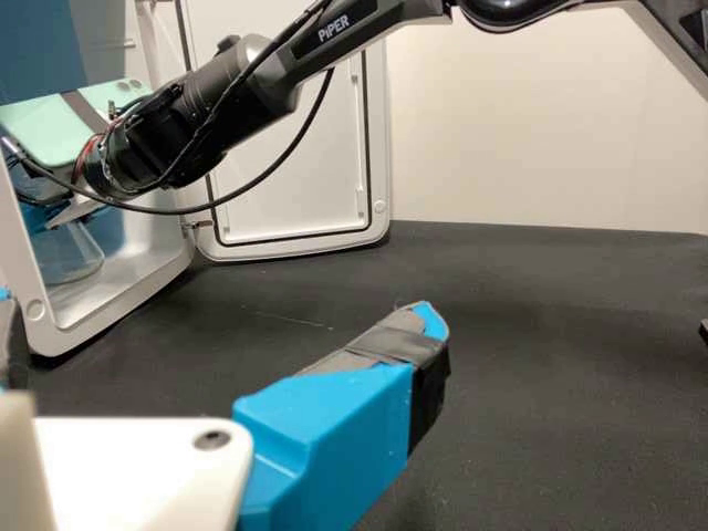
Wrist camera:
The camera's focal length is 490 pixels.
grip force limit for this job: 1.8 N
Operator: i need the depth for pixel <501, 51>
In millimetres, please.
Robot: From where the picture was taken, pixel <501, 51> is about 706 mm away.
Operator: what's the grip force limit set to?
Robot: the grip force limit is 1.8 N.
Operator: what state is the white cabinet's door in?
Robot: wide open
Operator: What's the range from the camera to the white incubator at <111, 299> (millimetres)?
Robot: Relative to the camera, the white incubator at <111, 299> sits at a depth of 530 mm.
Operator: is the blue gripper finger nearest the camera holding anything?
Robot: no, there's nothing held by the blue finger near the camera.
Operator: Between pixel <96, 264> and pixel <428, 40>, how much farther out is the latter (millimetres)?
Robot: With pixel <96, 264> set to zero depth, pixel <428, 40> sits at 109 mm.
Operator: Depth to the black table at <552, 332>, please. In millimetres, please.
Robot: In camera coordinates, the black table at <552, 332> has a depth of 467 mm.
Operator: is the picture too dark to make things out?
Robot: no, it's lit well enough
